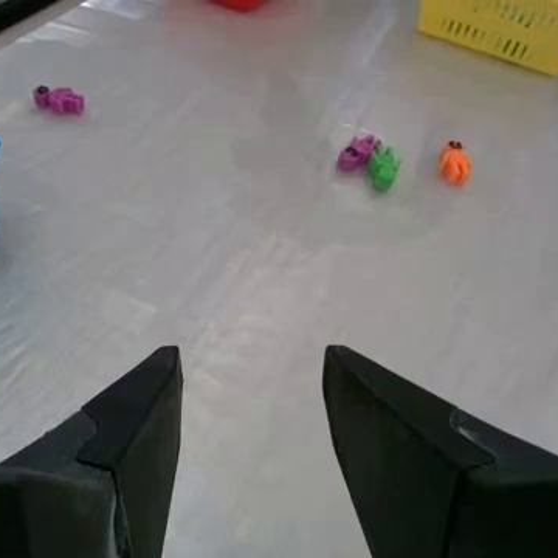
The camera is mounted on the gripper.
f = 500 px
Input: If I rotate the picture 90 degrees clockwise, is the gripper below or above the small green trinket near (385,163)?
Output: above
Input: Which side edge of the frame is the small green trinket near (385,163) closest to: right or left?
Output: right
